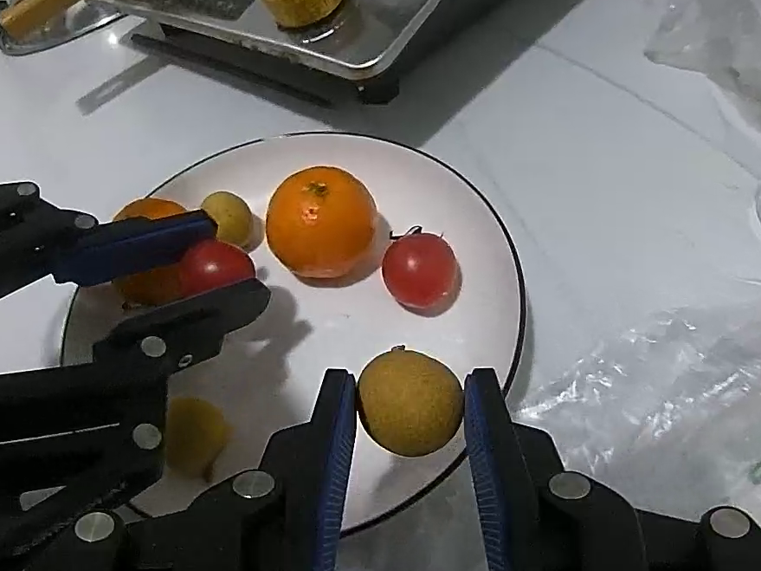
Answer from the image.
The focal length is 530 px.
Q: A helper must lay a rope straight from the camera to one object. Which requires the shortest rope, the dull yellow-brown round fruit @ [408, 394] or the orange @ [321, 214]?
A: the dull yellow-brown round fruit
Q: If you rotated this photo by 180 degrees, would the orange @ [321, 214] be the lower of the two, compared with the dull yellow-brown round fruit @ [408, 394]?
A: yes
